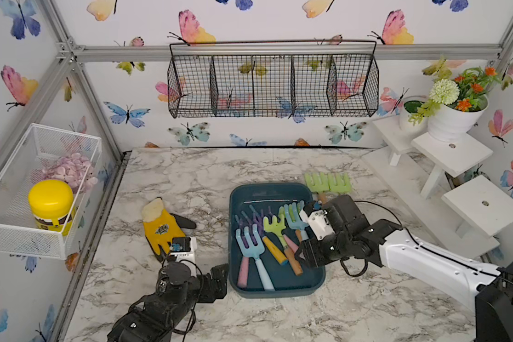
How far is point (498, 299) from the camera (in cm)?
44.6
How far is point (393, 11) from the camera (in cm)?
90.7
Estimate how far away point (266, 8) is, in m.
0.893
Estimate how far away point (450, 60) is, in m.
1.007
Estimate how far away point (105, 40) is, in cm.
94.2
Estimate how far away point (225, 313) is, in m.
0.884
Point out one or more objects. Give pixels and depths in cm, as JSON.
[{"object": "white flower pot", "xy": [450, 123], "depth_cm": 89.4}, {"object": "artificial flowers", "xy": [468, 91], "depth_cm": 84.3}, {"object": "white stepped wooden shelf", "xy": [464, 214], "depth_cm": 88.2}, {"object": "small white pot", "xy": [417, 127], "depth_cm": 102.4}, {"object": "pink items bag", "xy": [76, 170], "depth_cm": 70.5}, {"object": "yellow lidded jar", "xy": [51, 199], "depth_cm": 64.5}]
